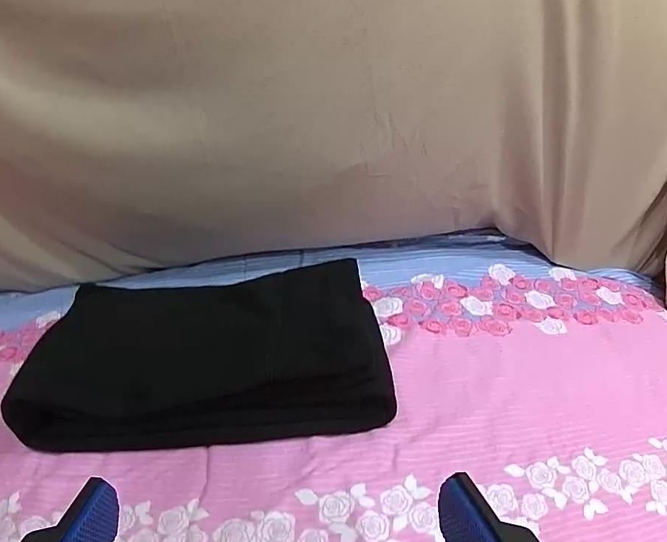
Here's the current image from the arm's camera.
(1) Estimate how far from the lens the surface at column 221, row 473 is. Tell me briefly.
Solution: 277 mm.
(2) How far into the scene is the surface at column 14, row 493, counting from the camera? Tell me briefly.
Solution: Roughly 242 mm from the viewpoint.
(3) What's the straight distance from the surface at column 75, row 131 over to the surface at column 390, row 138? Tell me briefly.
Solution: roughly 327 mm
(4) Is distance camera to the surface at column 75, row 131 smaller than 1000 mm?
Solution: Yes
(5) How far back from the lens is the surface at column 641, row 345? Tell me briefly.
Solution: About 425 mm.
(6) how far away is the surface at column 294, row 444 from the camera in this shot
Answer in a sentence.
Solution: The camera is 304 mm from the surface at column 294, row 444.
(7) quick q: the surface at column 227, row 262 farther from cam than the surface at column 390, row 138?
Solution: Yes
(8) Find the real distance, not the image one, between the surface at column 14, row 493 and the surface at column 227, row 262. Answer in a sentence.
Solution: The distance is about 389 mm.
